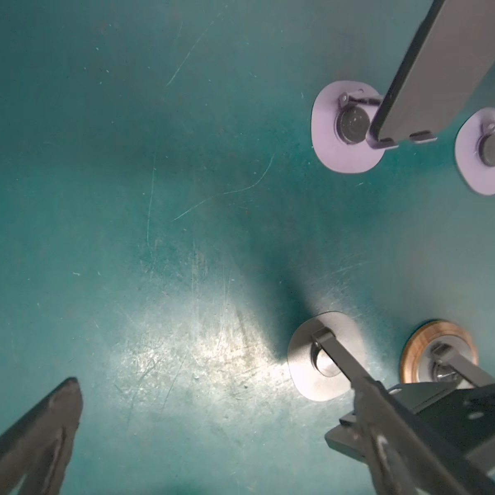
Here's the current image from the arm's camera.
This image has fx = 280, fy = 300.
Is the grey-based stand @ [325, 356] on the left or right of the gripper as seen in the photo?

Right

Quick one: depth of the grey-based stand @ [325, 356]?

About 27 cm

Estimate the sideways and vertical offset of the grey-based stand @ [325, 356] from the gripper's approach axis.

Right: 10 cm, down: 13 cm

